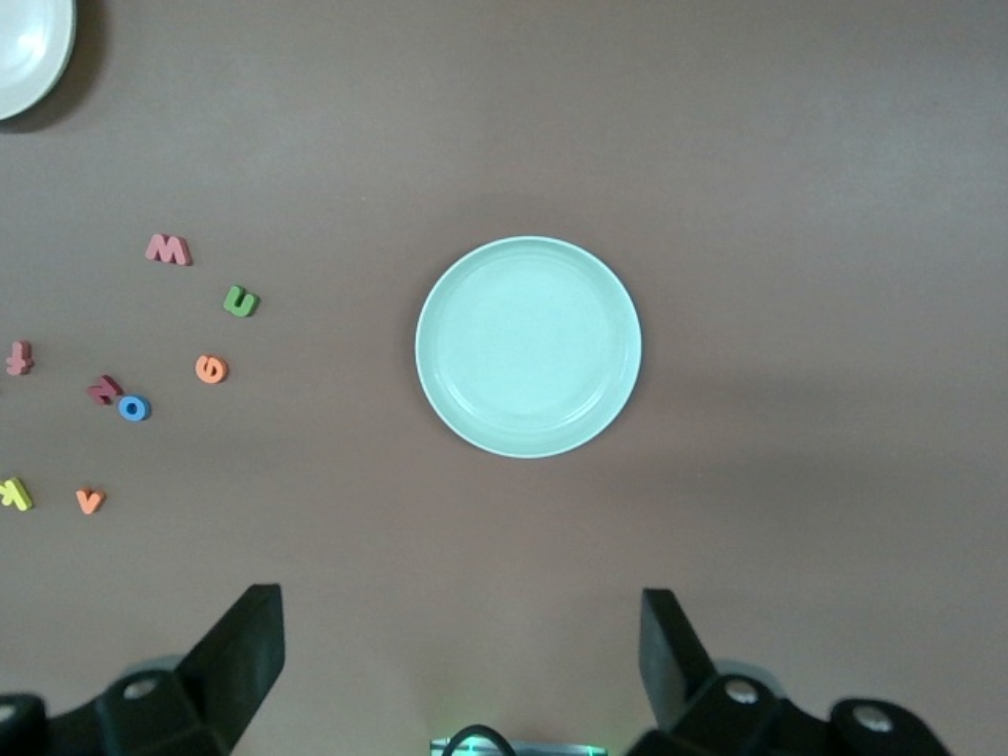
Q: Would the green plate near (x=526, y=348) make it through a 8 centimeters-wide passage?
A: nope
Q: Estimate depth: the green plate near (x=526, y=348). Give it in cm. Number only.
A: 55.7
